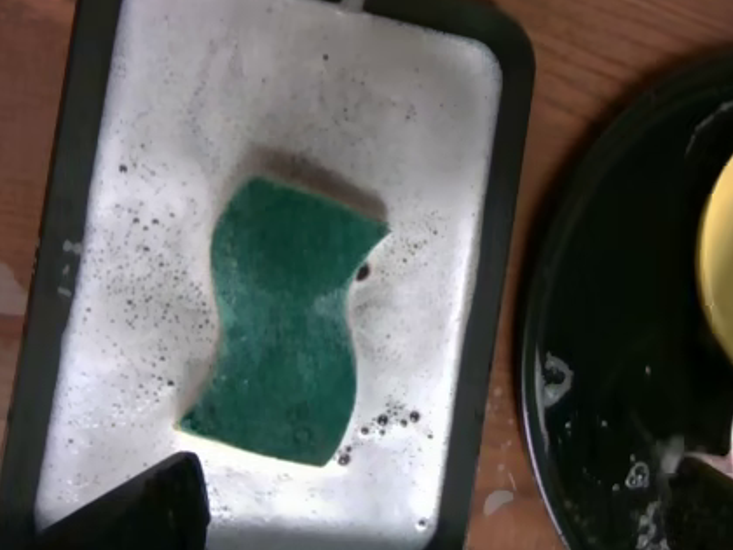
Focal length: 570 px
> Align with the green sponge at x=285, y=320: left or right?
left
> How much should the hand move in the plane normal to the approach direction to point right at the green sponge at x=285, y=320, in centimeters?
left 6.6, down 5.0
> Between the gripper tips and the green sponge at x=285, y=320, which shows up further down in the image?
the gripper tips
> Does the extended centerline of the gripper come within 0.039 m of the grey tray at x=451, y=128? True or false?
true
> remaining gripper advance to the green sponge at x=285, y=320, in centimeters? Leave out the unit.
14.4
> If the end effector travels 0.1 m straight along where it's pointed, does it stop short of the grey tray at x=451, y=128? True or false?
true
